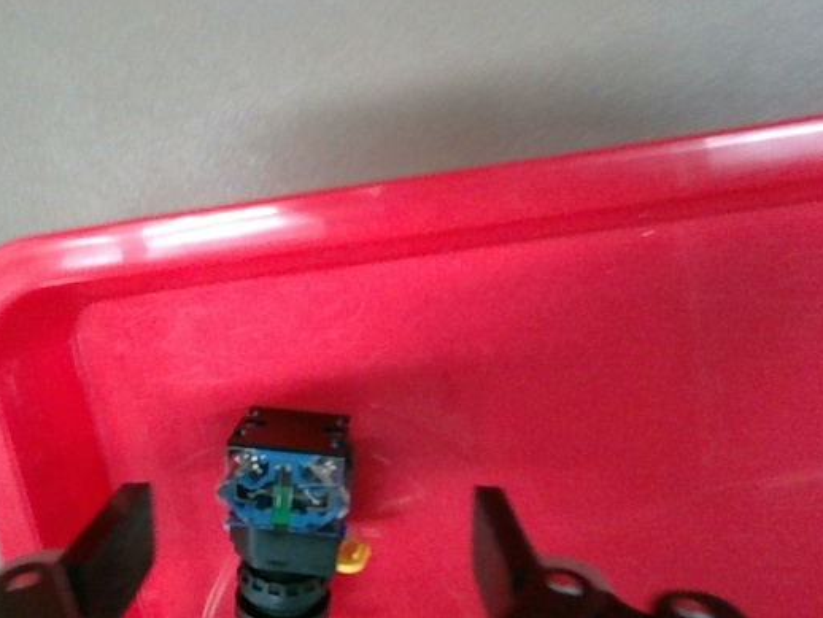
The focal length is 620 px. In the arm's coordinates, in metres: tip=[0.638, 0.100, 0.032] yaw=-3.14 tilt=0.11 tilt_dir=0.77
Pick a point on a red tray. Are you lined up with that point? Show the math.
Red tray: at (609, 336)
Where the gripper would land: (315, 518)
Gap right in the image ~ 0.085 m
Gap up in the image ~ 0.046 m
Image right, in the arm's axes = (cos(yaw), sin(yaw)) = (cos(-3.14), sin(-3.14)) = (-1.000, -0.002)
Image up, in the arm's axes = (-sin(yaw), cos(yaw)) = (0.002, -1.000)
Move = gap right * image right + gap up * image up = 0.085 * (-1.000, -0.002) + 0.046 * (0.002, -1.000) = (-0.085, -0.046) m
Goal = tip + move = (0.638, 0.100) + (-0.085, -0.046) = (0.553, 0.054) m
Distance to move = sqrt((-0.085)**2 + (-0.046)**2) = 0.097 m
Lined up (within 0.02 m)? 0.097 >= 0.02, so no
